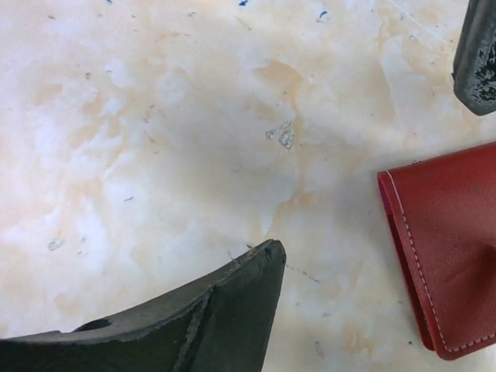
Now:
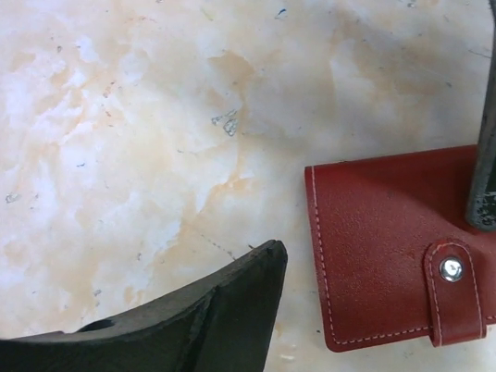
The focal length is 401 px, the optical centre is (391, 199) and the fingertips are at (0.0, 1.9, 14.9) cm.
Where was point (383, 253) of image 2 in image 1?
[479, 250]
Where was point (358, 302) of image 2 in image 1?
[464, 304]
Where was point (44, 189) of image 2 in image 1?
[92, 230]
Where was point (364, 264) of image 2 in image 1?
[462, 264]
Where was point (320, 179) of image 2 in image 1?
[398, 183]
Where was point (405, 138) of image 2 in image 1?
[468, 132]
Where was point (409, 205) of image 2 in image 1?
[494, 198]
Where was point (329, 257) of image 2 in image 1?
[425, 263]
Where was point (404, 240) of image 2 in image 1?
out of view
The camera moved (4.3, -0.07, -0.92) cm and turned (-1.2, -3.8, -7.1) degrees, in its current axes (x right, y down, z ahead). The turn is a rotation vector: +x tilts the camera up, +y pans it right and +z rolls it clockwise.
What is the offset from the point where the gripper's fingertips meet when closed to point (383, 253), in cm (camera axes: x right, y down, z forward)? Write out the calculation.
Same point in image 1: (479, 250)
Lens distortion: small
Without the rotation = (479, 250) rotated by (1.2, 3.8, 7.1) degrees = (500, 255)
Shift in x = 500 - 383 = 117 px
Pixels from centre = 500 - 391 = 109 px
Depth = (focal length * move right - pixels from centre * move ahead) / shift = (401 * 4.3 - 109 * (-0.92)) / 117 = (1724.3 - (-100.28)) / 117 = 1824.58 / 117 = 15.6 cm
Right of the camera = (x - centre x) * depth / focal length = (383 - 391) * 15.6 / 401 = -0.3 cm
Down from the camera = (y - centre y) * depth / focal length = (253 - 199) * 15.6 / 401 = 2.1 cm
From the fingertips = (right, down, depth) - fingertips = (-0.3, 2.1, 15.6) - (0.0, 1.9, 14.9) = (-0.3, 0.2, 0.7) cm
Would the fingertips close on that exact spot? yes
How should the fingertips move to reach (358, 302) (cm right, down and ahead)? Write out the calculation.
Same point in image 1: (464, 304)
Lens distortion: small
Without the rotation = (464, 304) rotated by (1.2, 3.8, 7.1) degrees = (478, 306)
Shift in x = 478 - 358 = 120 px
Pixels from centre = 478 - 391 = 87 px
Depth = (focal length * move right - pixels from centre * move ahead) / shift = (401 * 4.3 - 87 * (-0.92)) / 120 = (1724.3 - (-80.04)) / 120 = 1804.34 / 120 = 15.0 cm
Right of the camera = (x - centre x) * depth / focal length = (358 - 391) * 15.0 / 401 = -1.2 cm
Down from the camera = (y - centre y) * depth / focal length = (302 - 199) * 15.0 / 401 = 3.9 cm
From the fingertips = (right, down, depth) - fingertips = (-1.2, 3.9, 15.0) - (0.0, 1.9, 14.9) = (-1.2, 2.0, 0.1) cm
Would the fingertips close on that exact spot? maybe
